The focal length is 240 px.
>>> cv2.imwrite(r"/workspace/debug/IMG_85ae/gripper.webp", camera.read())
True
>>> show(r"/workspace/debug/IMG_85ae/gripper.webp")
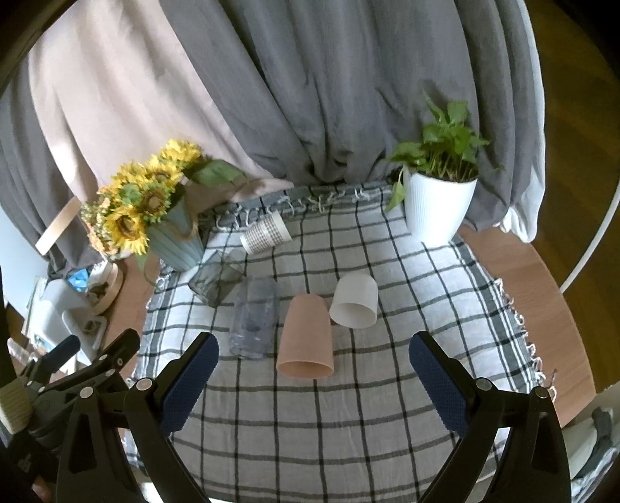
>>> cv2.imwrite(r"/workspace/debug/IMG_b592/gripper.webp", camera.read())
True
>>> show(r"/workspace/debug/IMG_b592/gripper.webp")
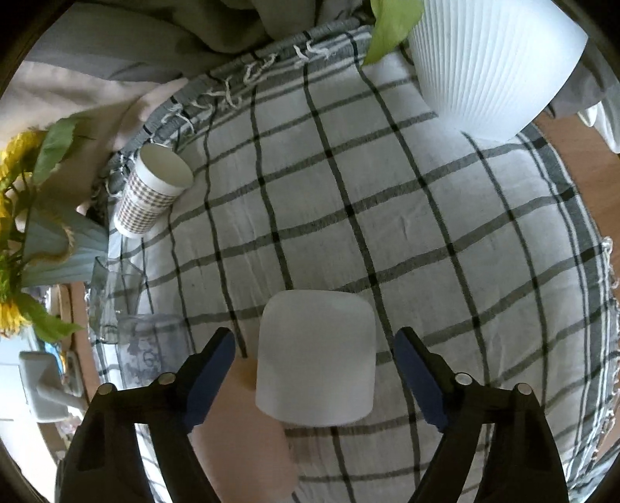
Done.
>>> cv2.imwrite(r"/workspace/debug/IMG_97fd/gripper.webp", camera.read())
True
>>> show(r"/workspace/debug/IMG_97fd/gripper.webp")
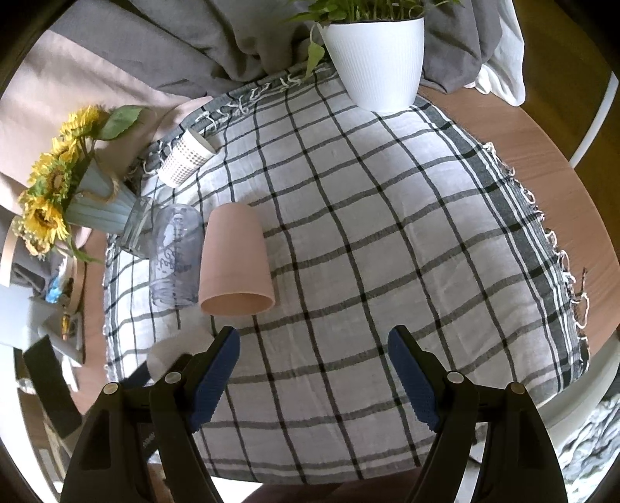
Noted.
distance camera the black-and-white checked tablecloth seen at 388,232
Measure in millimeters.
I'd estimate 233mm.
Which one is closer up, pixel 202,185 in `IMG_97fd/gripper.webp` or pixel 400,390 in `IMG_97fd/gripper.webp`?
Pixel 400,390 in `IMG_97fd/gripper.webp`, by the look of it.
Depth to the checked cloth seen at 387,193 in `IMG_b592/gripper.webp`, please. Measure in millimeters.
Its depth is about 162mm.
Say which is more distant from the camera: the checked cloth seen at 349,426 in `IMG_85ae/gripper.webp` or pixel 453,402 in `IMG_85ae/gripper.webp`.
It's the checked cloth seen at 349,426 in `IMG_85ae/gripper.webp`.
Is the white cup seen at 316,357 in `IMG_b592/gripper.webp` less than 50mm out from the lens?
No
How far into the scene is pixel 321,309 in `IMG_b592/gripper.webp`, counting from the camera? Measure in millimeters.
Pixel 321,309 in `IMG_b592/gripper.webp` sits about 111mm away.
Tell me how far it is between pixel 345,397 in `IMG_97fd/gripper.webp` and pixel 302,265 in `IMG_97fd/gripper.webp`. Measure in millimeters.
That's roughly 140mm.
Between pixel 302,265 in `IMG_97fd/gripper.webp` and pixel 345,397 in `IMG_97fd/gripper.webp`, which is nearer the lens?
Pixel 345,397 in `IMG_97fd/gripper.webp`, I think.
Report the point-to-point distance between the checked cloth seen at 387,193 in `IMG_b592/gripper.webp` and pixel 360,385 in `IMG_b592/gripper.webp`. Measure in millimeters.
Just about 129mm.
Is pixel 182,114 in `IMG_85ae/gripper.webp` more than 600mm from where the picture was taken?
No
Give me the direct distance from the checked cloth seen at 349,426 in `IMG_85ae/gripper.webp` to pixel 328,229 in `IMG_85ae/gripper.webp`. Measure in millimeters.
It comes to 379mm.
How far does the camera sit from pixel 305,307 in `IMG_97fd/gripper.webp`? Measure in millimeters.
Depth: 234mm.
